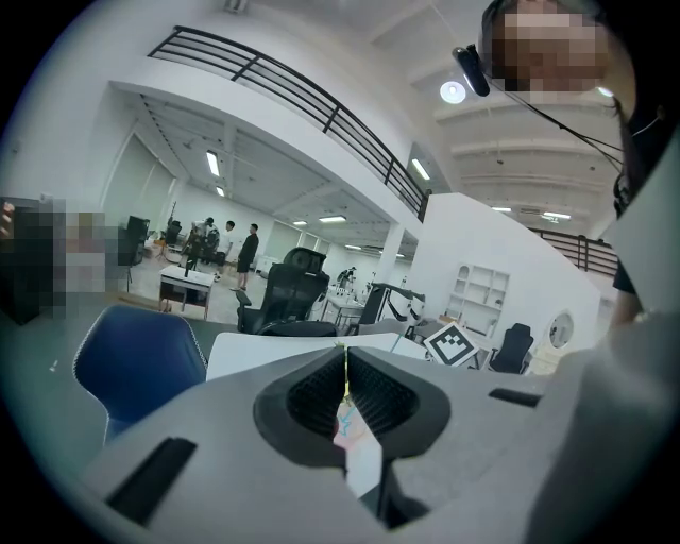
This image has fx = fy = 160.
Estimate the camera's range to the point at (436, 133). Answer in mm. 3402
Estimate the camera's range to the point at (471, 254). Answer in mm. 2604
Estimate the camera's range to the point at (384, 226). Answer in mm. 4029
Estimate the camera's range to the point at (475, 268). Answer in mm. 2473
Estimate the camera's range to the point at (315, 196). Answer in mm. 3239
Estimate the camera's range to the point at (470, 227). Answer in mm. 2723
